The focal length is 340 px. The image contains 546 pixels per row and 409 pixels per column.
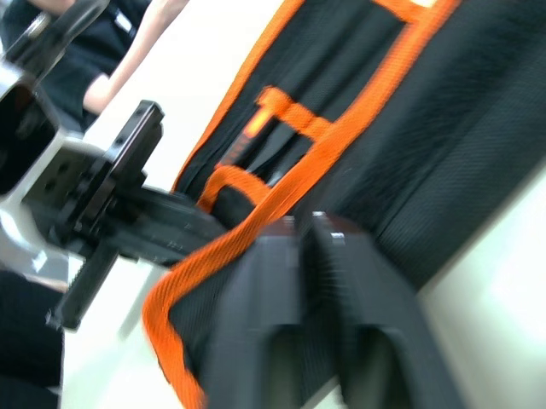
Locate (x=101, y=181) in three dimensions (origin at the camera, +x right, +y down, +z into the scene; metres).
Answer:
(-0.072, -0.009, 0.142)

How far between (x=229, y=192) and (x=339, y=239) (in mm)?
88

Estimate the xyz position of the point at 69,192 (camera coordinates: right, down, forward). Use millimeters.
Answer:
(-85, -4, 140)

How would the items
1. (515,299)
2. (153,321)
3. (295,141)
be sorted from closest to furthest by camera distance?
1. (515,299)
2. (153,321)
3. (295,141)

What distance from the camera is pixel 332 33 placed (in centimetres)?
14.8

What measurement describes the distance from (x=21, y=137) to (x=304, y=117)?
0.366 ft

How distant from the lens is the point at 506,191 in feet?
0.29

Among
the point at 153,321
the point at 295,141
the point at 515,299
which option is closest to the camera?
the point at 515,299

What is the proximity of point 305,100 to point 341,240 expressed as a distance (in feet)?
0.30

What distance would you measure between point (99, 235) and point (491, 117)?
0.484 ft

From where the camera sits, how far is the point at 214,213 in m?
0.16

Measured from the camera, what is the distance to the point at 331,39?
0.15 meters

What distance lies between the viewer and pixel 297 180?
4.78 inches

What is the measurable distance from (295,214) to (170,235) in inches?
2.10

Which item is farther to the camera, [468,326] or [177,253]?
[177,253]

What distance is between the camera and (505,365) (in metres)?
0.08

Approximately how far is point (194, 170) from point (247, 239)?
2.89 inches

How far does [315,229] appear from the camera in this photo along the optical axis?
0.290 ft

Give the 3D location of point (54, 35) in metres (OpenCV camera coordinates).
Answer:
(-0.088, -0.068, 0.135)

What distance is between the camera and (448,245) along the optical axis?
3.53 inches

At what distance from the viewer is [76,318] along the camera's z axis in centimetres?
14.4
